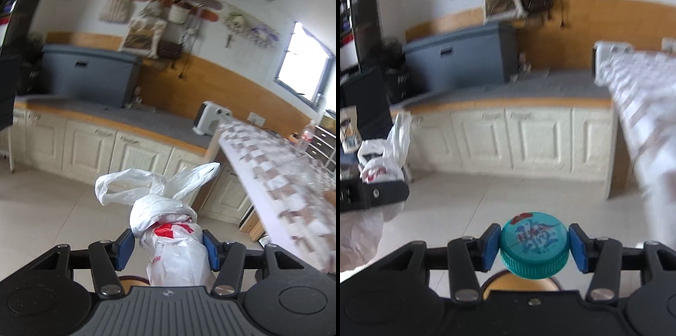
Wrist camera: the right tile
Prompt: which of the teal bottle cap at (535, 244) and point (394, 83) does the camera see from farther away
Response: Point (394, 83).

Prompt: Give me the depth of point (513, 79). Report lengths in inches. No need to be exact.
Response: Approx. 54 in.

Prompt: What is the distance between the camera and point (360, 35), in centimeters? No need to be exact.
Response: Approx. 126 cm.

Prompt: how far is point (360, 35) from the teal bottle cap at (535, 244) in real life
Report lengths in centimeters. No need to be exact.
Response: Approx. 192 cm.

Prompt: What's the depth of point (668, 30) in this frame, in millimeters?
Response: Approx. 1072 mm.

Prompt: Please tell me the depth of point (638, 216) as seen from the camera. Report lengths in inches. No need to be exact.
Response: Approx. 39 in.

